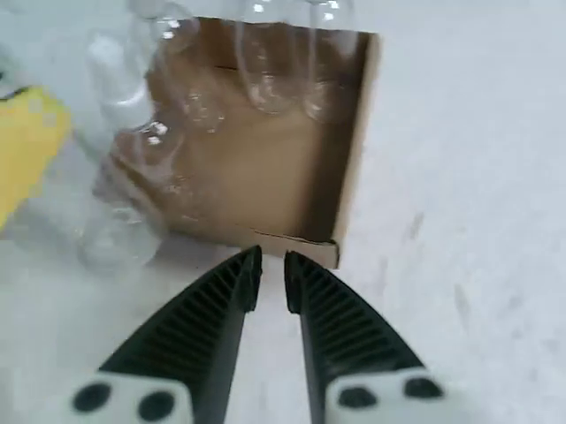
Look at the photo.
**Question:** Along the viewing direction, how far away is point (x=50, y=284) (centimetres)? Roughly is fine. Don't use digits.
**Answer:** twenty-nine centimetres

**Question:** Which is farther from the spot the photo was taken from, point (x=298, y=403) or point (x=516, y=129)?
**Answer:** point (x=516, y=129)

**Question:** How much further from the lens than point (x=82, y=405) is point (x=92, y=255) (centimetres)? Roughly is fine. Don't use digits.
**Answer:** twenty-two centimetres

**Question:** Say how far point (x=298, y=403) is from point (x=516, y=129). (in centimetres) Roughly is fine. Don't use digits.
**Answer:** twenty-five centimetres

